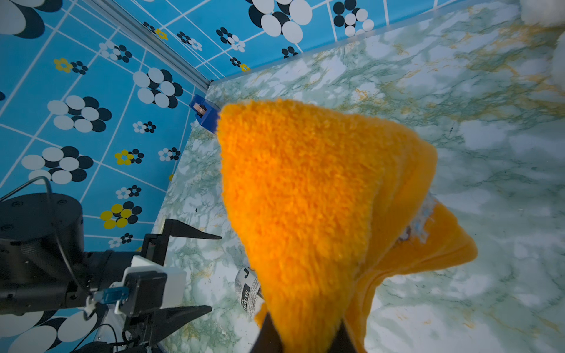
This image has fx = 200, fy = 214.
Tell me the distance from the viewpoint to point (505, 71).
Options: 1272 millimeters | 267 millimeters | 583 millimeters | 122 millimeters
267 millimeters
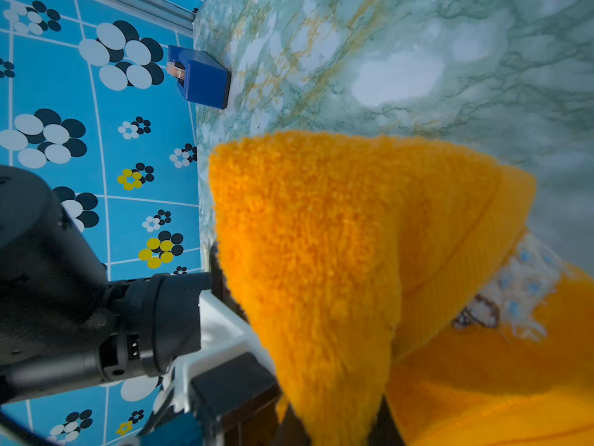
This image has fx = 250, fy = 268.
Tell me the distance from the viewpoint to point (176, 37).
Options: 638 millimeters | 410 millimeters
638 millimeters
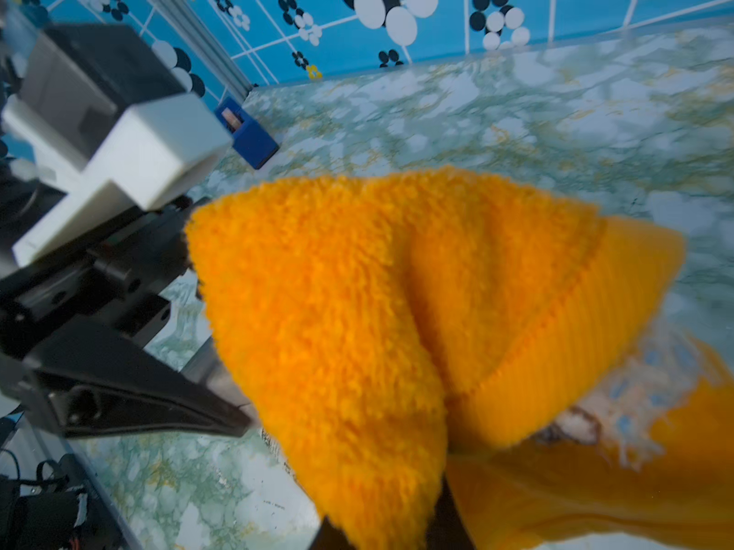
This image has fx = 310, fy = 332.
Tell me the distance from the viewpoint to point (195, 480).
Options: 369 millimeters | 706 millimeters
369 millimeters
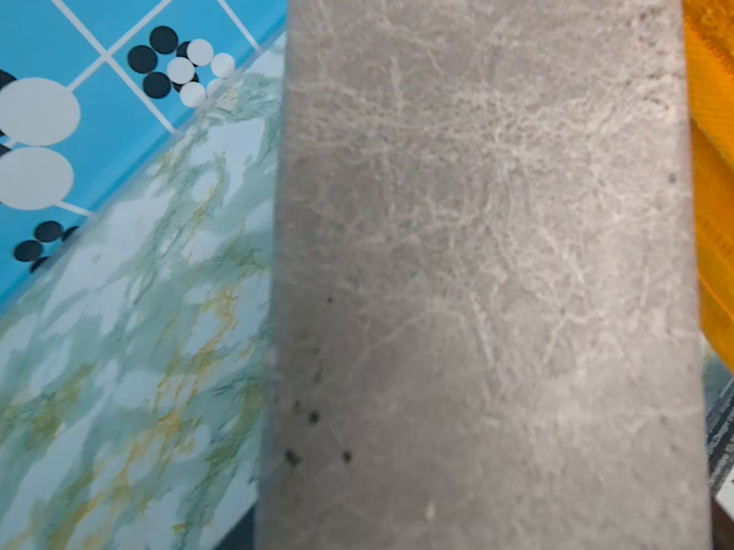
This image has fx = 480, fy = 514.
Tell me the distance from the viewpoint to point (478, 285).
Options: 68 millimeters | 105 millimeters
68 millimeters
